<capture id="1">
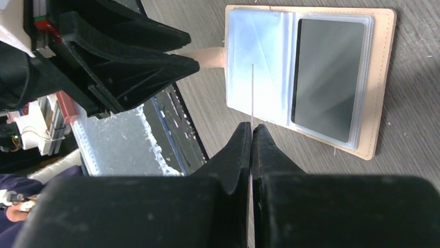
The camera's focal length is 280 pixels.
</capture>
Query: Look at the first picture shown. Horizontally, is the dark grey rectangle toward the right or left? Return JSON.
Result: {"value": "right"}
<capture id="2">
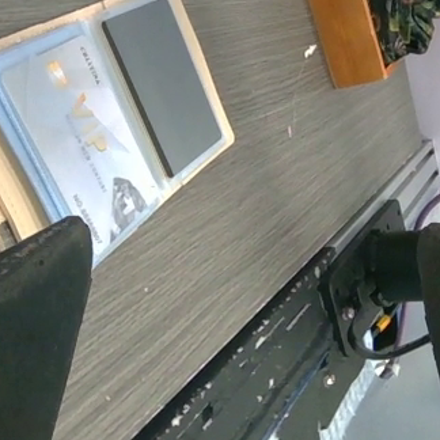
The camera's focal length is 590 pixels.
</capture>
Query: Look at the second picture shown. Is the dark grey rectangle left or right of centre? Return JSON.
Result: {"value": "left"}
